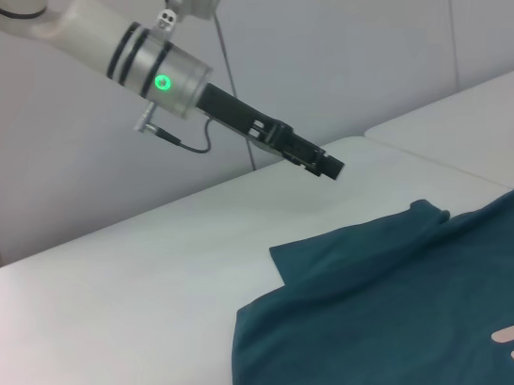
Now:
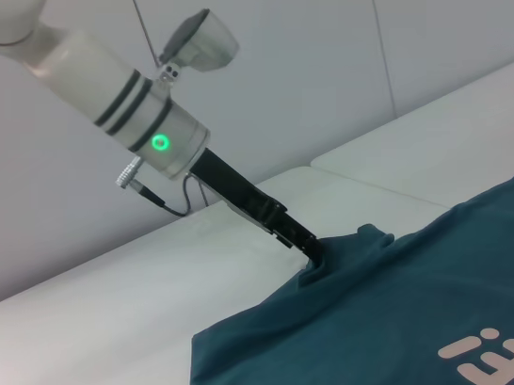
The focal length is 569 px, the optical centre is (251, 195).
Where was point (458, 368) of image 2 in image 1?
[512, 353]
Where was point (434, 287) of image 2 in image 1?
[490, 269]
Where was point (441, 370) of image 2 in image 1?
[494, 354]
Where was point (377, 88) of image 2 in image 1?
[440, 59]
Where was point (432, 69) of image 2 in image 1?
[502, 42]
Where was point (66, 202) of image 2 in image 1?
[116, 157]
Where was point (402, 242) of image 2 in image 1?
[458, 220]
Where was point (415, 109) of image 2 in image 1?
[480, 84]
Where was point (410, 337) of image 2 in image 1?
[462, 318]
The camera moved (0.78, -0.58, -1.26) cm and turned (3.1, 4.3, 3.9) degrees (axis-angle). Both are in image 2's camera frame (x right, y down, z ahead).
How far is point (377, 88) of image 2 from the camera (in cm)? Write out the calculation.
Same point in image 1: (440, 59)
Lens distortion: small
Without the rotation = (440, 59) rotated by (-3.1, -4.3, -3.9) degrees = (384, 83)
Disparity in x = 384 − 377 = 7 px, too small to triangulate
Depth by eye ≈ 99.2 cm
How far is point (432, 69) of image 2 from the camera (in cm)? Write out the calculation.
Same point in image 1: (502, 42)
Lens distortion: small
Without the rotation = (502, 42) rotated by (-3.1, -4.3, -3.9) degrees = (440, 64)
Disparity in x = 440 − 432 = 8 px, too small to triangulate
Depth by eye ≈ 103.1 cm
